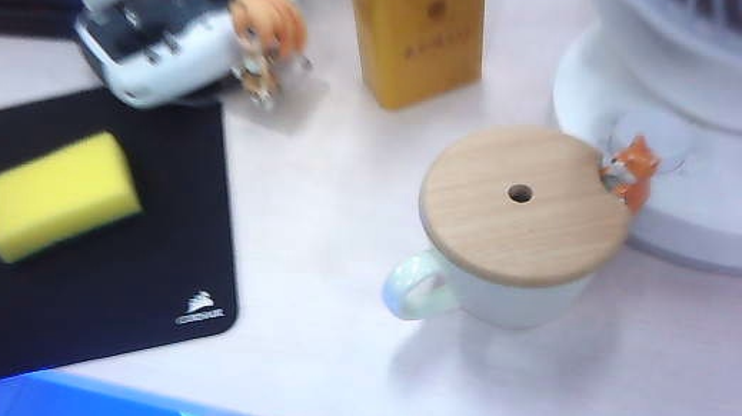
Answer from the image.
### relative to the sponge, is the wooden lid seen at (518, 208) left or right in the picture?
right

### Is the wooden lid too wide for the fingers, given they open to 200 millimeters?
no

